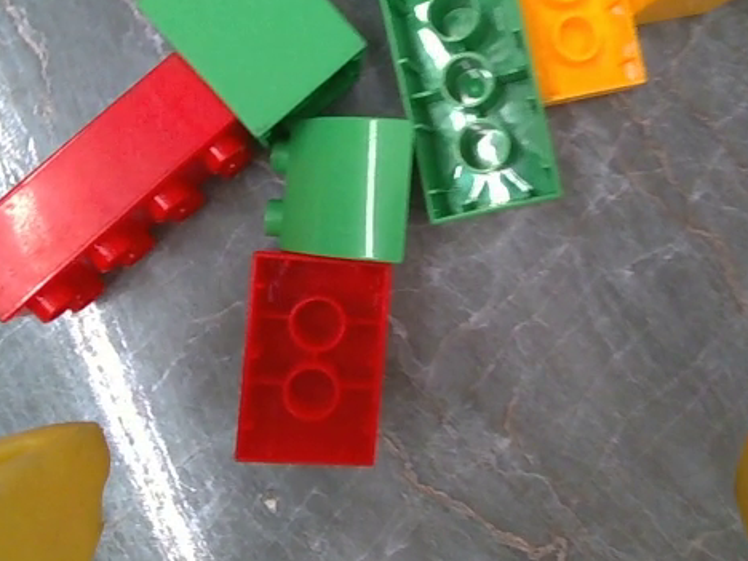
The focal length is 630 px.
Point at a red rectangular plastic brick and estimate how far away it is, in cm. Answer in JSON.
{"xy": [77, 218], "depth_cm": 12.7}
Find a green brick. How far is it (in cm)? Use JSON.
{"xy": [451, 10], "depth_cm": 15.4}
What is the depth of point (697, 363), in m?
0.183
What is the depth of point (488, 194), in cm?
15.4
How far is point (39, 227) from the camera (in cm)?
12.6
